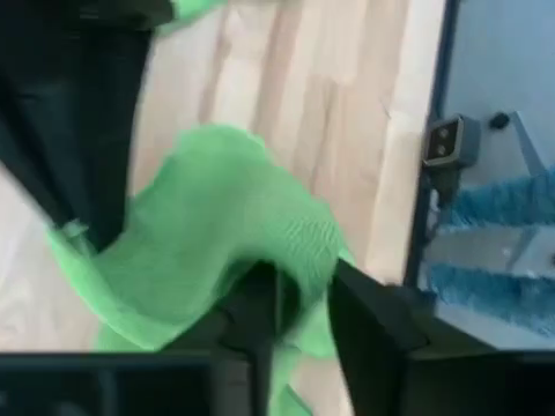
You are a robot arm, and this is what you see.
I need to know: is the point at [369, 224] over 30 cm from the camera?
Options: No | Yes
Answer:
Yes
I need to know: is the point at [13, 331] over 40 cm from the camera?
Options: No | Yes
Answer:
No
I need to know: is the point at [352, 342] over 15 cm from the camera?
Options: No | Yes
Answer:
No
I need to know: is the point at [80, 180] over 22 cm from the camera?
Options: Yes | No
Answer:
No
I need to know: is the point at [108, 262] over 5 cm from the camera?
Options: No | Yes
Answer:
Yes
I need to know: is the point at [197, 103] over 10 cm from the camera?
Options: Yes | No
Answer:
Yes
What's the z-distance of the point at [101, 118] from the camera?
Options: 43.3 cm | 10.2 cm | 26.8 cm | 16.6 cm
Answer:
10.2 cm
